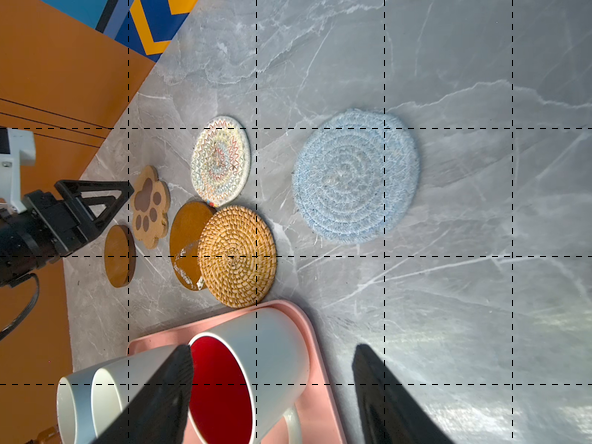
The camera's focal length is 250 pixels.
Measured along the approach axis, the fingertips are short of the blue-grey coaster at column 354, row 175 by 5 inches.
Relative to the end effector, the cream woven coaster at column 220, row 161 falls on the left.
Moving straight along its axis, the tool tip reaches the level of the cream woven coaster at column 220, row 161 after 9 inches.
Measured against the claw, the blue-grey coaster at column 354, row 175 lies right.
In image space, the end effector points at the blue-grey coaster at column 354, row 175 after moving up.
